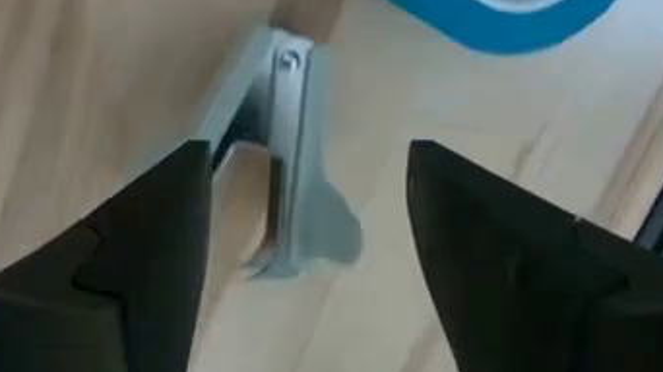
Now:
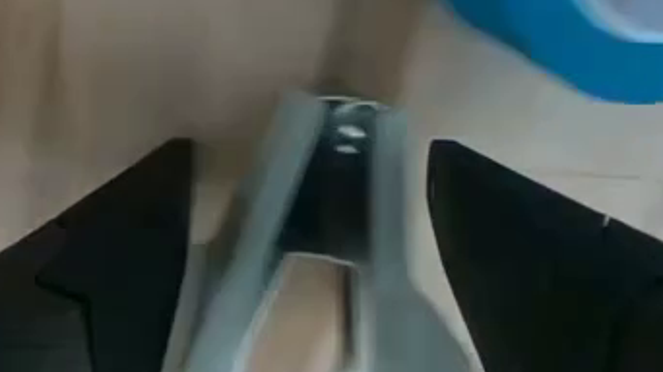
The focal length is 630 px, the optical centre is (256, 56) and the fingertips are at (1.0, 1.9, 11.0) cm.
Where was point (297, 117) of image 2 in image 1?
[252, 43]
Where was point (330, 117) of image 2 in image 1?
[278, 47]
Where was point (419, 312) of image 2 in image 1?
[329, 202]
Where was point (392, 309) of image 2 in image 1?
[310, 198]
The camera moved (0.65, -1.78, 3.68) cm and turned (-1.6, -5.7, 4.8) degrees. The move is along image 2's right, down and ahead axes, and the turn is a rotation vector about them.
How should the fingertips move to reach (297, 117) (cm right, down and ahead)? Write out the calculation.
Same point in image 1: (252, 43)
Lens distortion: small
With the camera's turn undone = (252, 43) rotated by (1.6, 5.7, -4.8) degrees = (313, 23)
Shift in y = 23 - 117 = -94 px
Pixels from centre = 23 - 56 = -33 px
Depth = (focal length * move down - pixels from centre * move ahead) / shift = (630 * (-1.78) - (-33) * 3.68) / (-94) = (-1121.4 - (-121.44)) / (-94) = -999.96 / (-94) = 10.6 cm
Right of the camera = (x - centre x) * depth / focal length = (297 - 256) * 10.6 / 630 = 0.7 cm
Down from the camera = (y - centre y) * depth / focal length = (117 - 56) * 10.6 / 630 = 1.0 cm
From the fingertips = (right, down, depth) - fingertips = (0.7, 1.0, 10.6) - (1.0, 1.9, 11.0) = (-0.3, -0.9, -0.4) cm
Would the fingertips close on that exact spot? yes
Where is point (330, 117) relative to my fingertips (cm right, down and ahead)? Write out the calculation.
Same point in image 1: (278, 47)
Lens distortion: small
With the camera's turn undone = (278, 47) rotated by (1.6, 5.7, -4.8) degrees = (340, 25)
Shift in y = 25 - 117 = -92 px
Pixels from centre = 25 - 56 = -31 px
Depth = (focal length * move down - pixels from centre * move ahead) / shift = (630 * (-1.78) - (-31) * 3.68) / (-92) = (-1121.4 - (-114.08)) / (-92) = -1007.32 / (-92) = 10.9 cm
Right of the camera = (x - centre x) * depth / focal length = (330 - 256) * 10.9 / 630 = 1.3 cm
Down from the camera = (y - centre y) * depth / focal length = (117 - 56) * 10.9 / 630 = 1.1 cm
From the fingertips = (right, down, depth) - fingertips = (1.3, 1.1, 10.9) - (1.0, 1.9, 11.0) = (0.3, -0.8, -0.1) cm
Would the fingertips close on that exact spot? yes
